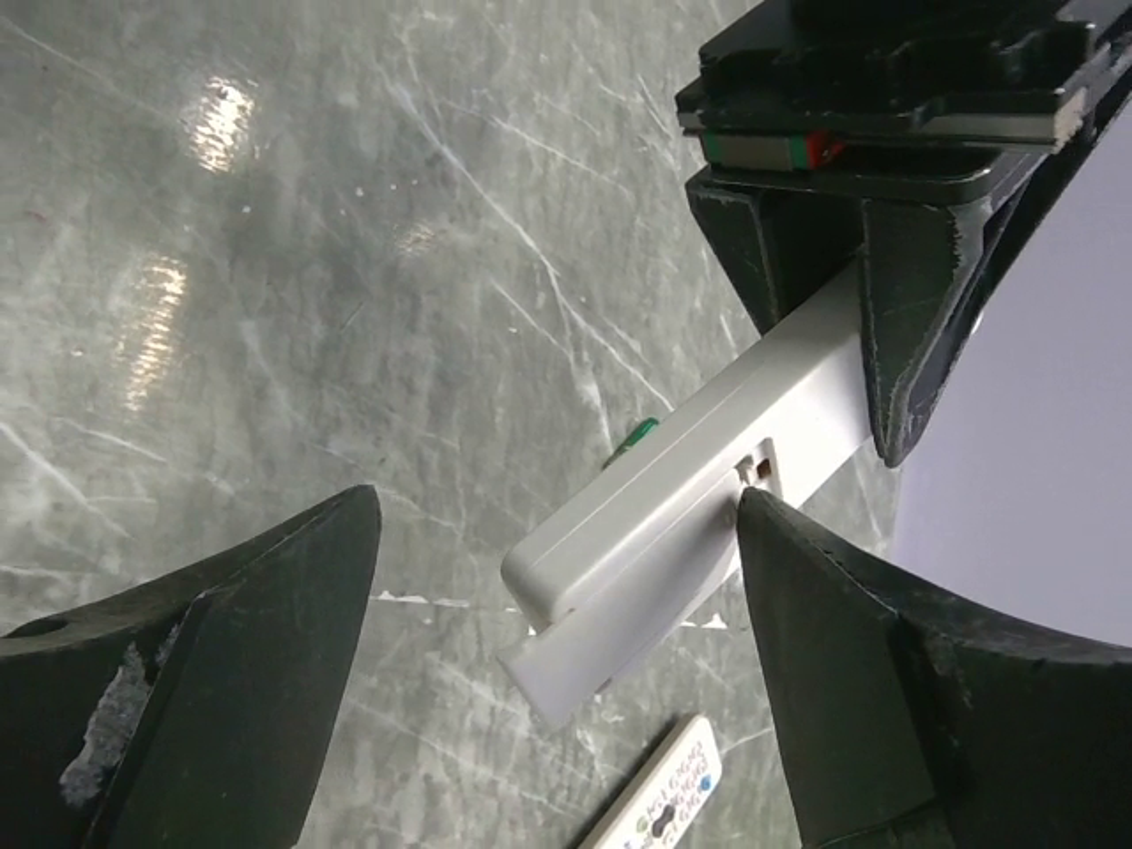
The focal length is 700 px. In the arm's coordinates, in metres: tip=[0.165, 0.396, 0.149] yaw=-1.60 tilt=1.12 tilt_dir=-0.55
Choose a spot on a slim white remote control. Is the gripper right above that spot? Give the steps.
Slim white remote control: at (658, 805)
Going straight down, the gripper lands at: (554, 507)
Error right in the image ≈ 0.195 m
Error up in the image ≈ -0.183 m
Image right, in the arm's axes = (cos(yaw), sin(yaw)) = (cos(-1.60), sin(-1.60)) = (-0.029, -1.000)
Image up, in the arm's axes = (-sin(yaw), cos(yaw)) = (1.000, -0.029)
Move = error right * image right + error up * image up = 0.195 * (-0.029, -1.000) + (-0.183) * (1.000, -0.029) = (-0.189, -0.190) m
New position = tip + move = (0.165, 0.396) + (-0.189, -0.190) = (-0.024, 0.206) m
Distance to move = sqrt((-0.189)^2 + (-0.190)^2) = 0.268 m
Lined up (within 0.02 m)? 0.268 >= 0.02, so no
